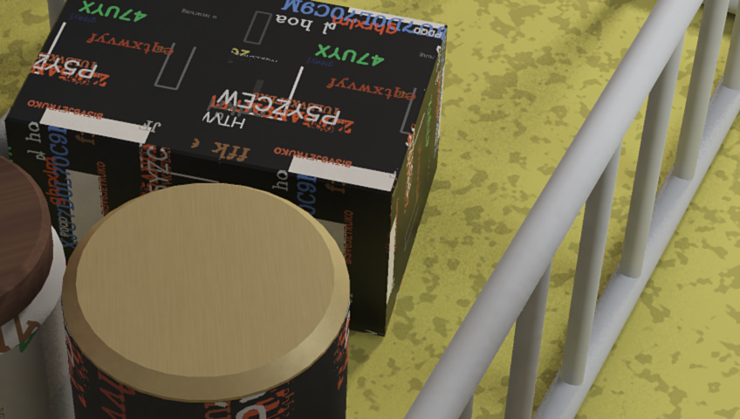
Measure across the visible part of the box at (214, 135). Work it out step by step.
Actual size ≈ 14.2 cm
Endpoints: (19, 91), (431, 184)
Apparent size = √((431 - 19)² + (184 - 91)²) = 422 px
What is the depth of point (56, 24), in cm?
67.5
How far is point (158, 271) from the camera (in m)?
0.547
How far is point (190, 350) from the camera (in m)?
0.530
